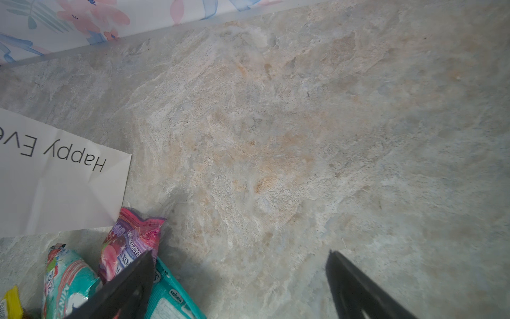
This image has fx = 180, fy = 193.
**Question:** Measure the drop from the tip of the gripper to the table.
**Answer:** I'd estimate 146 mm.

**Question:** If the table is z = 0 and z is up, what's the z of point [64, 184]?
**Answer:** Its height is 58 mm.

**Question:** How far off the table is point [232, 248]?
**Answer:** It's 0 mm up.

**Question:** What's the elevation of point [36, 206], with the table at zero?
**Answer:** It's 80 mm up.

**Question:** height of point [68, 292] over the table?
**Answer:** Its height is 56 mm.

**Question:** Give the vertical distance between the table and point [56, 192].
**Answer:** Its height is 64 mm.

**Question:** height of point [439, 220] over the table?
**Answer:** It's 0 mm up.

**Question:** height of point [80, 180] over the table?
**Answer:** Its height is 38 mm.

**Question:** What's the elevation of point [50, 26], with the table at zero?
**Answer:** It's 37 mm up.

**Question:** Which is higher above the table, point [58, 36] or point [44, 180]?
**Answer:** It's point [44, 180].

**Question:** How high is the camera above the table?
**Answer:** It's 248 mm up.

